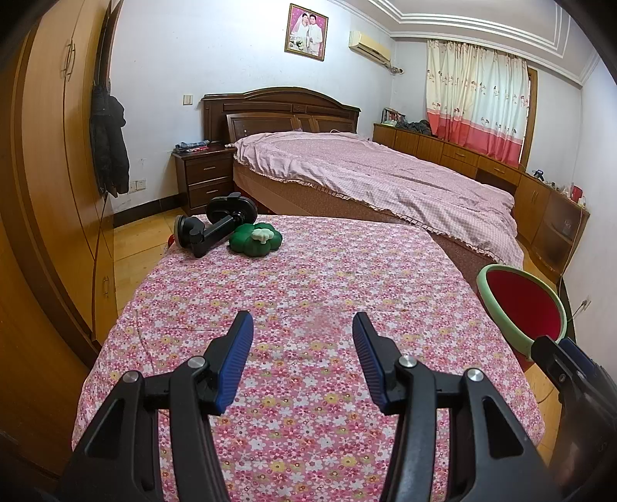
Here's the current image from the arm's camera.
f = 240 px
The bench at [308, 278] sits 14.1 in from the camera.
Of the surface at [295, 124] and the surface at [341, 423], nearest the camera position is the surface at [341, 423].
Comparing how far the surface at [302, 111] and the surface at [362, 234] are from the camera, the nearer is the surface at [362, 234].
The surface at [139, 228] is at a depth of 61.2 in.
Relative to the camera, the surface at [367, 78] sits at a depth of 101.8 in.
The bench at [308, 278] and the surface at [341, 423] are 8.6 in apart.
The image puts the surface at [321, 403] at a depth of 7.7 in.
Straight-line distance, the surface at [362, 234] to the surface at [321, 403]: 14.5 in.
